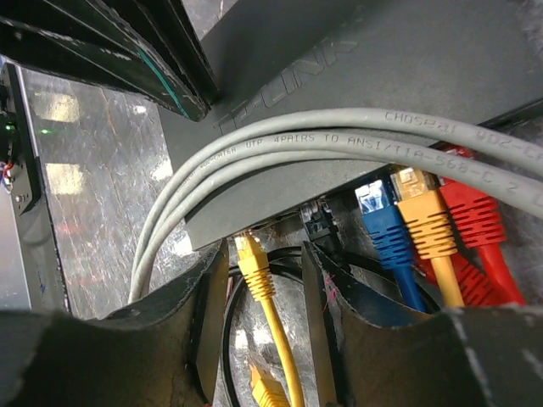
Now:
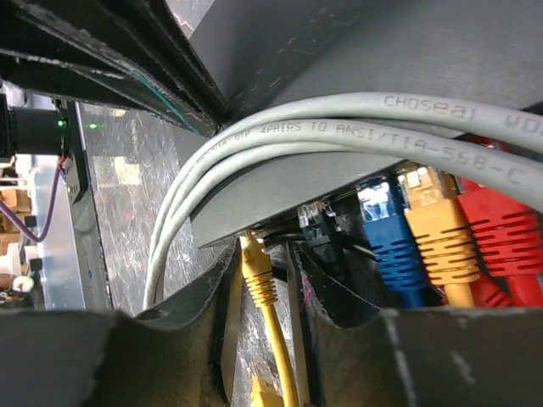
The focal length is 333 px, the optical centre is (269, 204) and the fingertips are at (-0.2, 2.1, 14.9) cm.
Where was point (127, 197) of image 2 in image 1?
[95, 205]
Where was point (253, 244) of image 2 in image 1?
[251, 243]
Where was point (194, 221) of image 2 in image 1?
[190, 223]
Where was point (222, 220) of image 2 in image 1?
[222, 221]
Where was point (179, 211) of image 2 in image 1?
[174, 213]
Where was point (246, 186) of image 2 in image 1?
[249, 189]
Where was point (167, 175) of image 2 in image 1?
[146, 182]
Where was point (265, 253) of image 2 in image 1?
[263, 251]
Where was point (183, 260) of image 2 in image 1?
[164, 266]
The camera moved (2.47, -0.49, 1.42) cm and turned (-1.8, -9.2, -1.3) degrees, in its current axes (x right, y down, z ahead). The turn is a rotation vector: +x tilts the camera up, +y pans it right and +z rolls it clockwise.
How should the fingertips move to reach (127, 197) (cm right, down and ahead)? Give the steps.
Same point in image 1: (95, 205)
Lens distortion: small
With the camera's turn undone = (95, 205) rotated by (1.8, 9.2, 1.3) degrees = (158, 192)
Parallax in x = 158 - 127 = 31 px
Pixels from centre = 158 - 269 = -111 px
Depth = (focal length × move right - pixels from centre × move ahead) / parallax = (333 × 2.47 - (-111) × 1.42) / 31 = (822.51 - (-157.62)) / 31 = 980.13 / 31 = 31.6 cm
Right of the camera = (x - centre x) × depth / focal length = (127 - 269) × 31.6 / 333 = -13.5 cm
Down from the camera = (y - centre y) × depth / focal length = (197 - 204) × 31.6 / 333 = -0.7 cm
Offset = (right, down, depth) - fingertips = (-13.5, -0.7, 31.6) - (-0.2, 2.1, 14.9) = (-13.3, -2.8, 16.7) cm
Between the fingers? no
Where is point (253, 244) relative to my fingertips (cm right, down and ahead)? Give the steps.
Same point in image 1: (251, 243)
Lens distortion: small
With the camera's turn undone = (251, 243) rotated by (1.8, 9.2, 1.3) degrees = (304, 233)
Parallax in x = 304 - 253 = 51 px
Pixels from centre = 304 - 269 = 35 px
Depth = (focal length × move right - pixels from centre × move ahead) / parallax = (333 × 2.47 - 35 × 1.42) / 51 = (822.51 - 49.7) / 51 = 772.81 / 51 = 15.2 cm
Right of the camera = (x - centre x) × depth / focal length = (253 - 269) × 15.2 / 333 = -0.7 cm
Down from the camera = (y - centre y) × depth / focal length = (244 - 204) × 15.2 / 333 = 1.8 cm
Offset = (right, down, depth) - fingertips = (-0.7, 1.8, 15.2) - (-0.2, 2.1, 14.9) = (-0.5, -0.3, 0.3) cm
Between the fingers? yes
